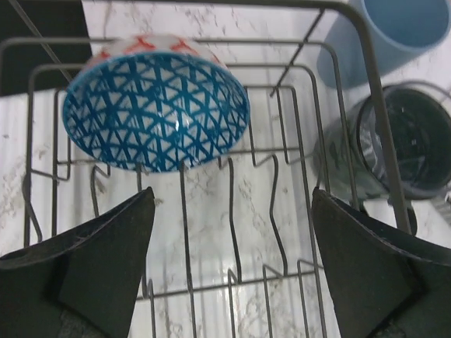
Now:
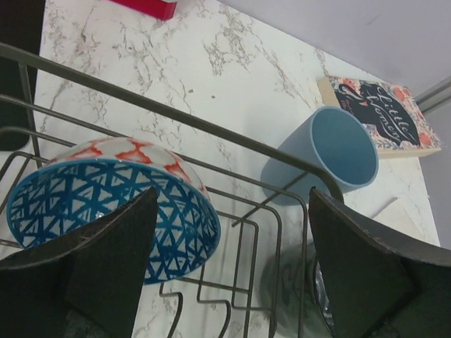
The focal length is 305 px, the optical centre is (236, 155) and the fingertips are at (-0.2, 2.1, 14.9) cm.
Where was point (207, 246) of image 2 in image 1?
[242, 114]
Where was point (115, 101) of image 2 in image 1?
[155, 15]
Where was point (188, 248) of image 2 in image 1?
[228, 122]
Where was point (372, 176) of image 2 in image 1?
[443, 36]
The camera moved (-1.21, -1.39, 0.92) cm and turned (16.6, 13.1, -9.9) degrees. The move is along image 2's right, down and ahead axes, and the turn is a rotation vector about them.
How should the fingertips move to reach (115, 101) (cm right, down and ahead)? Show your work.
In image 1: (155, 15)
Lens distortion: small, but the shift is too small to rely on once the turn is undone
Depth ≈ 29.8 cm
Right of the camera = (x - centre x) · depth / focal length = (115 - 236) · 29.8 / 305 = -11.8 cm
Down from the camera = (y - centre y) · depth / focal length = (101 - 155) · 29.8 / 305 = -5.3 cm
From the fingertips = (right, down, depth) - fingertips = (-11.8, -5.3, 29.8) - (-0.2, 2.1, 14.9) = (-11.6, -7.4, 14.9) cm
Would closing now pinch that exact spot? no
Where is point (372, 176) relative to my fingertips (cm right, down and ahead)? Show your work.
In image 1: (443, 36)
Lens distortion: small
Without the rotation = (443, 36) rotated by (-16.6, -13.1, 9.9) degrees = (354, 163)
Shift in x = 354 - 372 = -18 px
Pixels from centre = 354 - 236 = 118 px
Depth = (focal length · move right - pixels from centre · move ahead) / shift = (305 · (-1.21) - 118 · 0.92) / (-18) = (-369.05 - 108.56) / (-18) = -477.61 / (-18) = 26.5 cm
Right of the camera ≈ 12.0 cm
Down from the camera ≈ 1.9 cm
From the fingertips = (right, down, depth) - fingertips = (12.0, 1.9, 26.5) - (-0.2, 2.1, 14.9) = (12.2, -0.2, 11.6) cm
Would closing now pinch that exact spot? no
